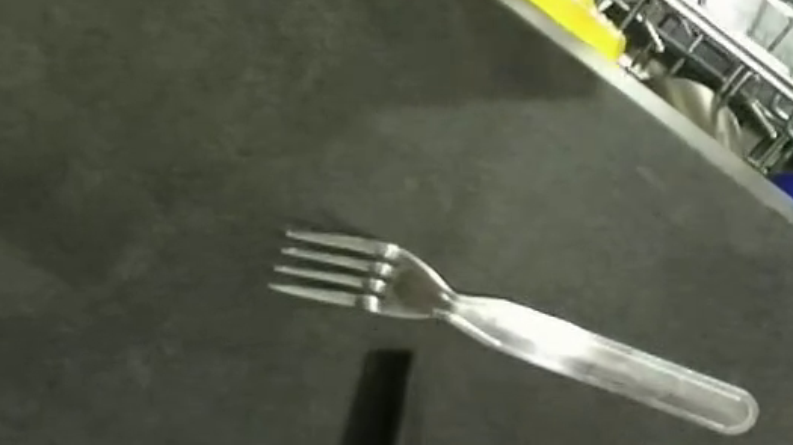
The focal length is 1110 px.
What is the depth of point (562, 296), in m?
0.357
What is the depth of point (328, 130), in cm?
33.7
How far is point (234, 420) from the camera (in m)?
0.375
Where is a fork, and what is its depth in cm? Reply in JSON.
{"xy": [597, 361], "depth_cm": 36.3}
